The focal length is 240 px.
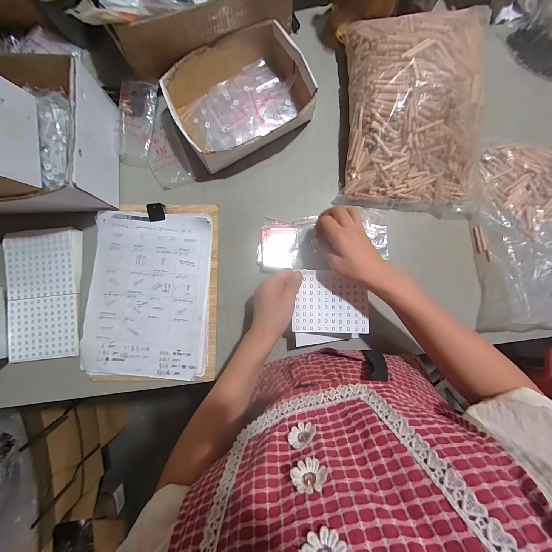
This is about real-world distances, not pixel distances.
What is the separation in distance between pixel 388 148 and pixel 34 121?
0.57m

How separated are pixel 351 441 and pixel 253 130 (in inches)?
19.52

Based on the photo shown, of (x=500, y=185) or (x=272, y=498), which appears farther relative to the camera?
(x=500, y=185)

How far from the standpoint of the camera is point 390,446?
18.3 cm

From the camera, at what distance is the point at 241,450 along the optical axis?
0.23 metres

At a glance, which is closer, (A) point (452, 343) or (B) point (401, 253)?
(A) point (452, 343)

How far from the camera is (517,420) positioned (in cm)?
23.3

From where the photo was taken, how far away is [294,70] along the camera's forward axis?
0.44 meters

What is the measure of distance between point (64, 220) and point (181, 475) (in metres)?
0.76

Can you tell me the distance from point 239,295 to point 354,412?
0.28 metres

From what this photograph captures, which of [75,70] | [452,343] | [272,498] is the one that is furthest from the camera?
[75,70]

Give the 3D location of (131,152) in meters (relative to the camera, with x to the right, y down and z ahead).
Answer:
(-0.270, -0.231, 0.441)

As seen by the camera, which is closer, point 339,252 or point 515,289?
point 339,252

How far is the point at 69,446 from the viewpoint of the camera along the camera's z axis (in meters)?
0.84

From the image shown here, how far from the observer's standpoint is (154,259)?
0.43 metres

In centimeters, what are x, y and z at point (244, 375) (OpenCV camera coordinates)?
(-4.4, 14.1, 33.4)

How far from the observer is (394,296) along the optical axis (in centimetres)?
31.9

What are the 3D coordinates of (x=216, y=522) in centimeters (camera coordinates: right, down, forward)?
(-4.5, 18.5, 17.7)

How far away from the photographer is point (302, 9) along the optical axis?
49.0cm

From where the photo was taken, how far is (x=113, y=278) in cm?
42.0

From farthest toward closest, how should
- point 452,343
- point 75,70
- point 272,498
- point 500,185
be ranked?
point 500,185 > point 75,70 > point 452,343 > point 272,498

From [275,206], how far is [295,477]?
398 millimetres

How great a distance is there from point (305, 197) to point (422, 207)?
0.23 meters
